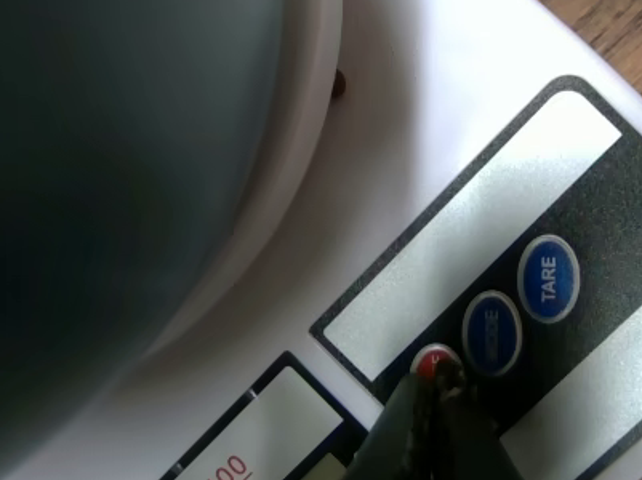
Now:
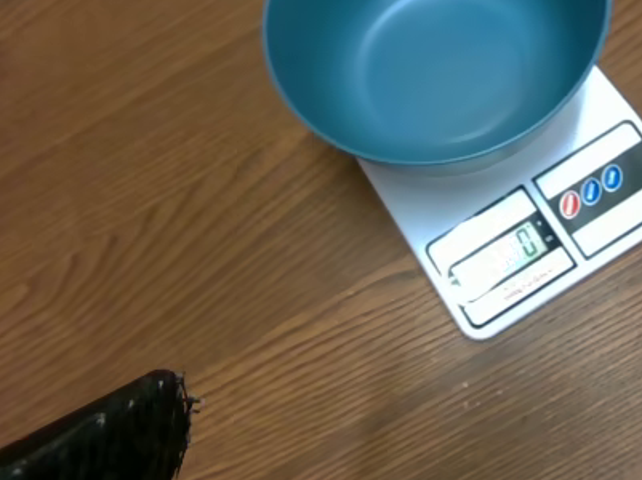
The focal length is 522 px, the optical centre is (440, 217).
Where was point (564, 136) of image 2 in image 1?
[379, 176]
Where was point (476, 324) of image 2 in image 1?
out of view
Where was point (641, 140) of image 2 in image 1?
[618, 134]
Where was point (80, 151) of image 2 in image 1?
out of view
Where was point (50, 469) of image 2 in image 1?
on the gripper
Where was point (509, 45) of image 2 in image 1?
out of view
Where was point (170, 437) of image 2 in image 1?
on the gripper
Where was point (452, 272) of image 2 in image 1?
out of view
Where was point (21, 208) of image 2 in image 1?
out of view
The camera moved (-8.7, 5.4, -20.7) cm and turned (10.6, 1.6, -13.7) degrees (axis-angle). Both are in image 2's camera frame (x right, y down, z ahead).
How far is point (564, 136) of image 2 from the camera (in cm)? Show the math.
In image 1: (379, 176)
Lens distortion: small
Without the rotation = (379, 176) rotated by (-10.6, -1.6, 13.7) degrees = (364, 257)
Disparity in x = 364 − 564 = -200 px
Pixels from centre = 364 − 440 = -76 px
Depth = (focal length × move right − pixels from centre × move ahead) / disparity = (522 × (-8.7) − (-76) × (-20.7)) / (-200) = (-4541.4 − 1573.2) / (-200) = -6114.6 / (-200) = 30.6 cm
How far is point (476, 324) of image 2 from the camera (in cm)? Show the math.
In image 1: out of view, so can't triangulate
Depth ≈ 28.9 cm
